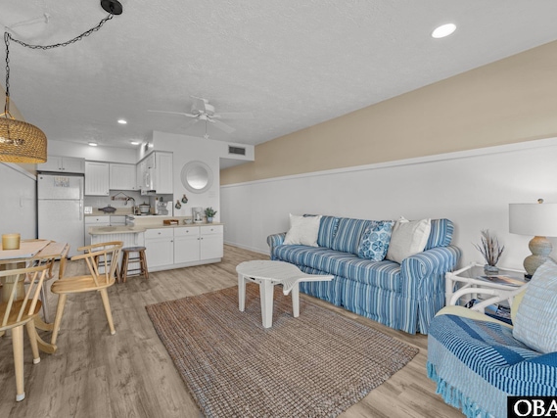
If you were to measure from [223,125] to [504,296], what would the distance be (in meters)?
3.46

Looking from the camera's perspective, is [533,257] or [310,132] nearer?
[533,257]

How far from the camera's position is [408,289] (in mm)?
2326

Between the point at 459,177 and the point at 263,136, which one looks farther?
the point at 263,136

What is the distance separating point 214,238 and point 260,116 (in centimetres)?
243

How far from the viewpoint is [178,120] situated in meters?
4.02

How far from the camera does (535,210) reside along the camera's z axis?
195 cm

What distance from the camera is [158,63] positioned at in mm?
2380

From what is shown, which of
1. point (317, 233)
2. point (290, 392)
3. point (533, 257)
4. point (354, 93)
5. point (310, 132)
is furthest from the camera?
point (310, 132)

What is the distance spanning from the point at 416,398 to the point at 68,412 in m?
2.04

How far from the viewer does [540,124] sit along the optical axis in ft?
7.76

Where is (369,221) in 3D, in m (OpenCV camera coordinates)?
(1.19, 0.17, 3.36)

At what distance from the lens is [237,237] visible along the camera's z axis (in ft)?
21.9

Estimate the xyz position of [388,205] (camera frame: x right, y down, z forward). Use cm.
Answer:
(148, -6, 347)

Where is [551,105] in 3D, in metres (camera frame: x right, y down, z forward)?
(2.39, -0.91, 2.31)

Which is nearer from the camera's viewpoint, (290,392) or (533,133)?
(290,392)

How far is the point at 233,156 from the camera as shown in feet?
18.6

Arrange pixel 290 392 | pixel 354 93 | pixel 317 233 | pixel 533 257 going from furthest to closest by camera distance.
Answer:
pixel 317 233 → pixel 354 93 → pixel 533 257 → pixel 290 392

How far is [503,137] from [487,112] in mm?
309

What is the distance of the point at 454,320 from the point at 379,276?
1.11 metres

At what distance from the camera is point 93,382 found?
63.1 inches

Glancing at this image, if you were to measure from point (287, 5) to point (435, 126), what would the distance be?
2.24 m

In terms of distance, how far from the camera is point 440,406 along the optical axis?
1.51 meters
